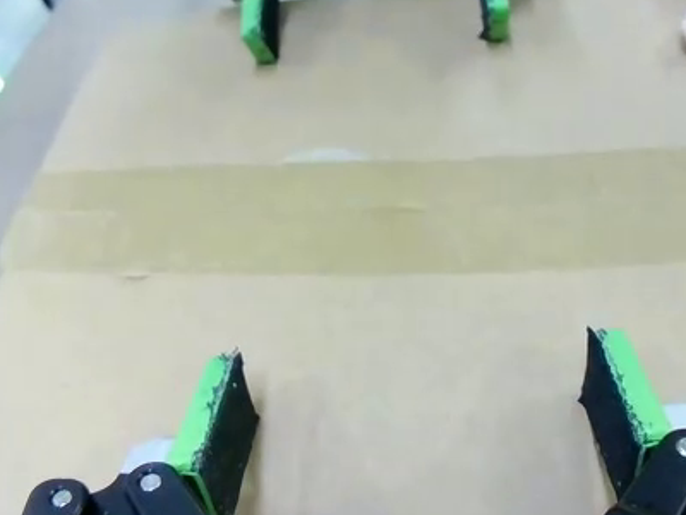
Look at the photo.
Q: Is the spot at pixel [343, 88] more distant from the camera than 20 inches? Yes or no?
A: No.
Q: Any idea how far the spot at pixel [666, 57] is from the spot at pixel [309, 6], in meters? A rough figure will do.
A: The distance is about 0.15 meters.
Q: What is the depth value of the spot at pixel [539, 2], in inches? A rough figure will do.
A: I'd estimate 9 inches.
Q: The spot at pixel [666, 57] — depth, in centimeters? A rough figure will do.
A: Roughly 21 centimeters.
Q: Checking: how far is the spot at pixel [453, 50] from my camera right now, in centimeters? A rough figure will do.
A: Roughly 23 centimeters.
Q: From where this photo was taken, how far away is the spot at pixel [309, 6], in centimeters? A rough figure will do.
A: Somewhere near 26 centimeters.
